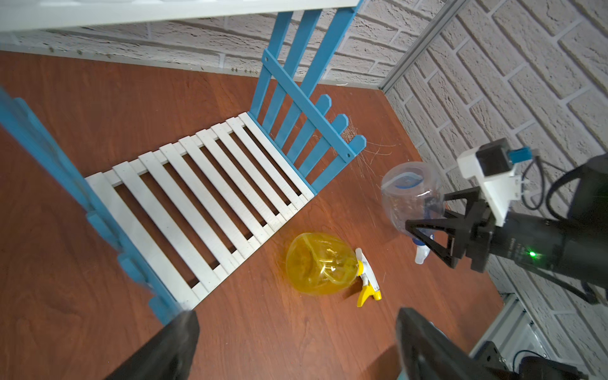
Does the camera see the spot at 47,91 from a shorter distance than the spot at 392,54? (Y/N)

Y

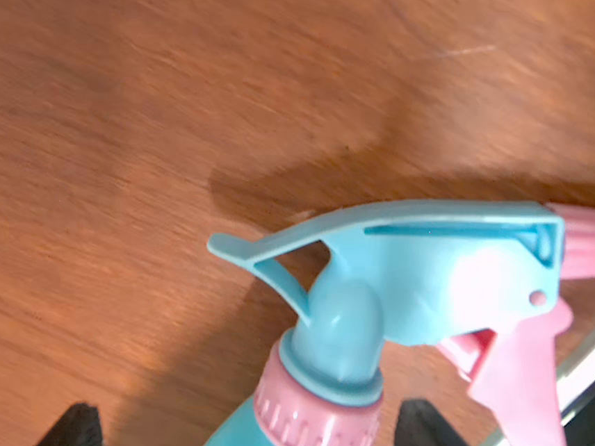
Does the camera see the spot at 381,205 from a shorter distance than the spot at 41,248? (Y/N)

Y

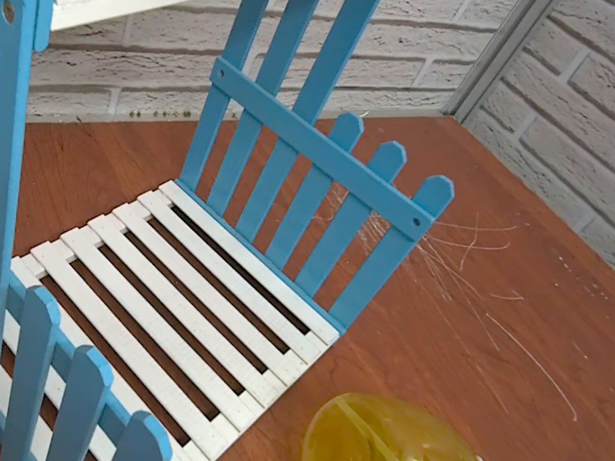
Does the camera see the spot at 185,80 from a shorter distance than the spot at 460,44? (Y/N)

Y

